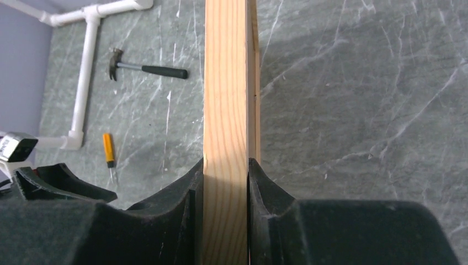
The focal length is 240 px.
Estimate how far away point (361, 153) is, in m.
0.374
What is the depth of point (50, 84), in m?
0.736
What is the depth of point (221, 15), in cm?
11.0
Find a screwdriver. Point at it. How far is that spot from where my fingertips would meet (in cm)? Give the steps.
Where the fingertips would meet: pixel (229, 161), depth: about 14.9 cm
Screwdriver: pixel (106, 136), depth: about 59.2 cm
Forward = object depth - fingertip depth = 59.2 - 14.9 = 44.3 cm
Right of the fingertips: about -32.3 cm
Down from the fingertips: about -0.6 cm
Straight-line distance = sqrt(forward^2 + right^2 + down^2) = sqrt(44.3^2 + (-32.3)^2 + (-0.6)^2) = 54.8 cm
